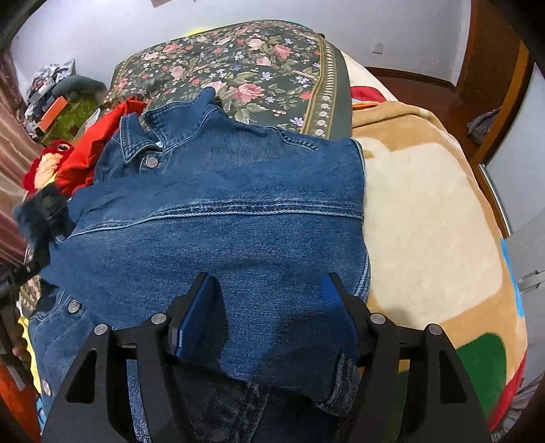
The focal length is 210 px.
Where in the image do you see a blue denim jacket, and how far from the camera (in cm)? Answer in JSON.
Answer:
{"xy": [218, 211], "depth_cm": 14.4}

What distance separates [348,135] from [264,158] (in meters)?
0.110

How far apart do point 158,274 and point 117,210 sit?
3.88 inches

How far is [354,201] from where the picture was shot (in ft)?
0.475

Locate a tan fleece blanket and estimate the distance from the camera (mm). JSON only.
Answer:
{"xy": [426, 211], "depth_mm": 151}

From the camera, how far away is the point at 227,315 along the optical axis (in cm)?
11.2

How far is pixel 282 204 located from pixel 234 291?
6.5 cm

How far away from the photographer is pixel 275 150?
20.8 centimetres

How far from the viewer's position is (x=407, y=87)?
1056 millimetres

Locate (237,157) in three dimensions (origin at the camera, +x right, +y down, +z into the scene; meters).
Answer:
(-0.030, -0.071, 0.210)

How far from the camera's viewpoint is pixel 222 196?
15.0cm

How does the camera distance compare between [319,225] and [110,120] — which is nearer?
[319,225]

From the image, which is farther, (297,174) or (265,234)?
(297,174)

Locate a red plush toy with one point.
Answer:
(48, 164)

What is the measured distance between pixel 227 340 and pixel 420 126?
1.036 feet

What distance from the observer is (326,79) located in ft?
1.052

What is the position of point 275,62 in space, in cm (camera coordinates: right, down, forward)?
(2.2, -37.9, 37.9)

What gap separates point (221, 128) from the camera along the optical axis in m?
0.223

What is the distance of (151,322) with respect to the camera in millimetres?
69

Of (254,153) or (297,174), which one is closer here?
(297,174)
